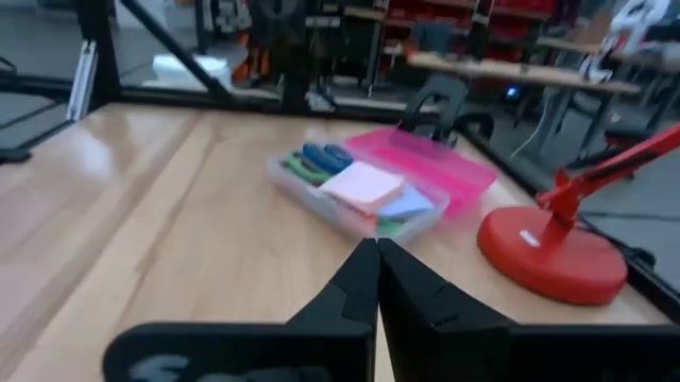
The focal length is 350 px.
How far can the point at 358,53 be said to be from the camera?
3.998 meters

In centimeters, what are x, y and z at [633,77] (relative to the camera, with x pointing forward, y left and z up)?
(285.0, -244.5, 96.4)

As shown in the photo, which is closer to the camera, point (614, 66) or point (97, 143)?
point (97, 143)

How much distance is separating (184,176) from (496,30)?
458.9 centimetres

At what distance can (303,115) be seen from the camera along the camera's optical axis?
2.358 ft

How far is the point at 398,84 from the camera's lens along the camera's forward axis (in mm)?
3384

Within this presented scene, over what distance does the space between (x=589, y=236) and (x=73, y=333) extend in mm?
495

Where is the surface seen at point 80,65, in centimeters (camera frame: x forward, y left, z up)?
(58.8, 45.2, 22.1)

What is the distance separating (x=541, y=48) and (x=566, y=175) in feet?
13.290

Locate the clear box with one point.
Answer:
(320, 196)

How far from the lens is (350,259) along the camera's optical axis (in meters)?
0.089

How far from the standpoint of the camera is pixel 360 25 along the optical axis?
12.629 feet

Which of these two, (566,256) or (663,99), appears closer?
(566,256)

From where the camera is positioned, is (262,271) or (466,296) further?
(262,271)

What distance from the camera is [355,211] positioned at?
0.367m

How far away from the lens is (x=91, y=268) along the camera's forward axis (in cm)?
29.3

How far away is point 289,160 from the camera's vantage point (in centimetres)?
44.4

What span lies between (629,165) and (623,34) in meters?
3.361
